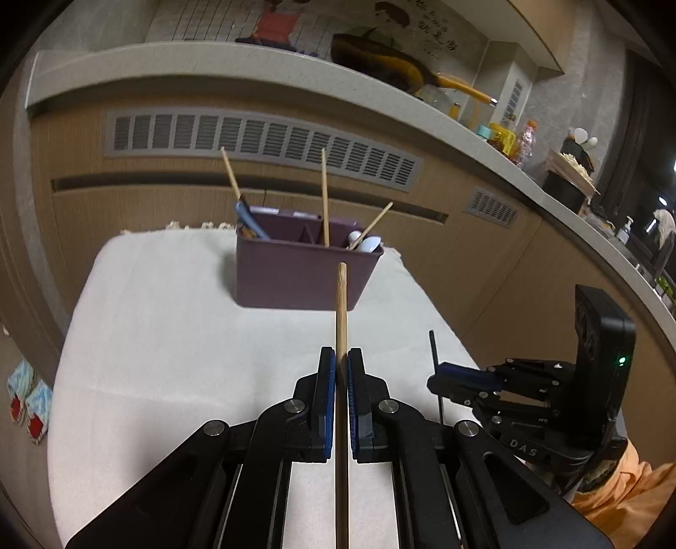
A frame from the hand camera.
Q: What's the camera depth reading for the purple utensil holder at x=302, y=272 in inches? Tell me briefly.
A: Close to 12.4 inches.
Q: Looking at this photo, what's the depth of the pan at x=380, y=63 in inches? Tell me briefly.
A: It's roughly 18.0 inches from the lens.
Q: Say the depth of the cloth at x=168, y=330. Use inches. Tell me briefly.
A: Somewhere near 10.1 inches.
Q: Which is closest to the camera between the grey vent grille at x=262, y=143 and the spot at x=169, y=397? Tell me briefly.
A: The spot at x=169, y=397 is in front.
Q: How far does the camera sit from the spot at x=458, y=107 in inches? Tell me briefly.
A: I'd say 31.0 inches.
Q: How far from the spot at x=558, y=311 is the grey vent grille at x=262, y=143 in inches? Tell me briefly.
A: They're about 37.1 inches apart.
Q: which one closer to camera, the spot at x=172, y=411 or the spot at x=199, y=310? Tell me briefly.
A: The spot at x=172, y=411 is closer.
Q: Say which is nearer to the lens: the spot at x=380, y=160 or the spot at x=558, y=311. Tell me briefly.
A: I'd say the spot at x=380, y=160.
